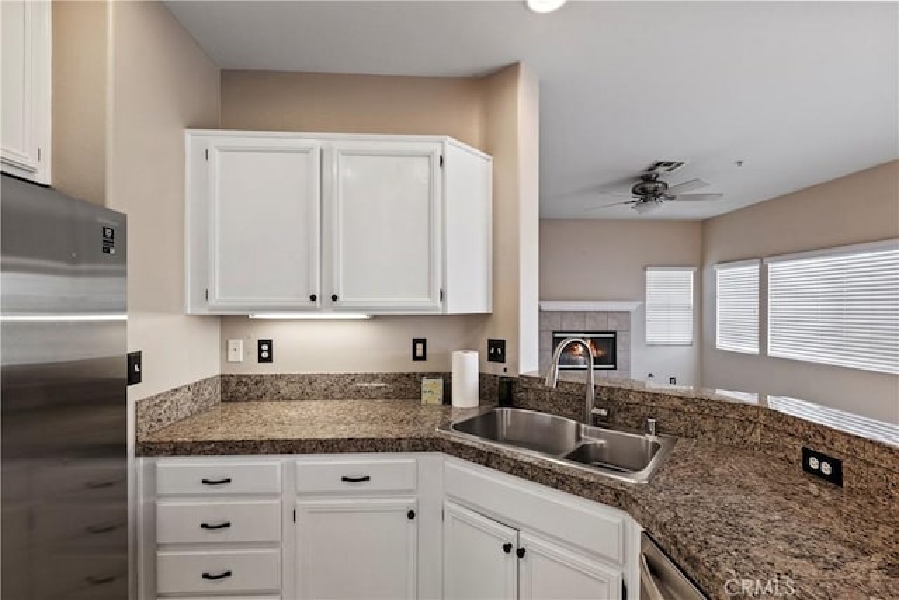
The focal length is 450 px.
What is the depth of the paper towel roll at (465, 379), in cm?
219.9
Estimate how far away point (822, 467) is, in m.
1.24
